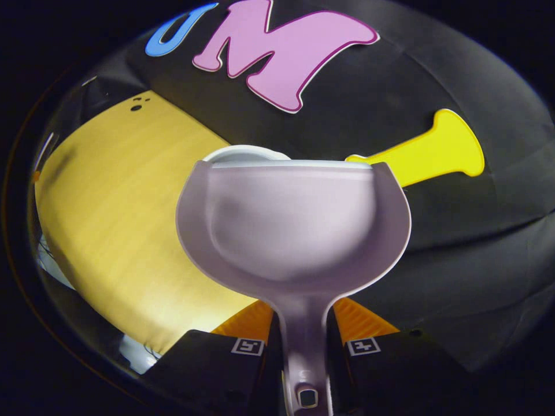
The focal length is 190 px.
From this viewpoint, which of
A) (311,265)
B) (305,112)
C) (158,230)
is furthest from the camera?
(158,230)

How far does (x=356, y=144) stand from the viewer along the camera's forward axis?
1.156 ft

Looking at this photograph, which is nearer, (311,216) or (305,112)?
(311,216)

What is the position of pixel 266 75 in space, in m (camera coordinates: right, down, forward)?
(-0.039, -0.325, 0.305)

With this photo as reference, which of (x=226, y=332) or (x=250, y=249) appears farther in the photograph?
(x=250, y=249)

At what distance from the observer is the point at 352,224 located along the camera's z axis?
0.16 metres

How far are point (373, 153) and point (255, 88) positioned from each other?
324 millimetres

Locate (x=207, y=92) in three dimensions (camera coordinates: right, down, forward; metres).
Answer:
(-0.229, -0.393, 0.432)

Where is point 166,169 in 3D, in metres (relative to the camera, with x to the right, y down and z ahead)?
(-0.356, -0.137, 0.504)

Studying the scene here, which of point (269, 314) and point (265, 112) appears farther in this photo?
point (265, 112)

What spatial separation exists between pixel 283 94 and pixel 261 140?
197mm

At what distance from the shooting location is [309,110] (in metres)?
0.34

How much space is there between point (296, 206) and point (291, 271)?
0.223 ft

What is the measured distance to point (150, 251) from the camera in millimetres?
386

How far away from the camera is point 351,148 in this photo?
36.8 cm

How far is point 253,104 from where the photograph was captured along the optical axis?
1.312ft

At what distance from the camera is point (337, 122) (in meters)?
0.33

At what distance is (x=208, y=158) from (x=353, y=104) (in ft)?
0.95

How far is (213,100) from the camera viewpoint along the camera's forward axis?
0.46 m

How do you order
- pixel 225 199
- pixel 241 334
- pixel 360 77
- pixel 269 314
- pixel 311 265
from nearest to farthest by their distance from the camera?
pixel 241 334 < pixel 269 314 < pixel 311 265 < pixel 225 199 < pixel 360 77

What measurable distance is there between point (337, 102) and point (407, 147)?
0.565 feet

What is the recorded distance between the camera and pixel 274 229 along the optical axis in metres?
0.17

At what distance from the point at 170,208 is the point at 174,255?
0.15 meters
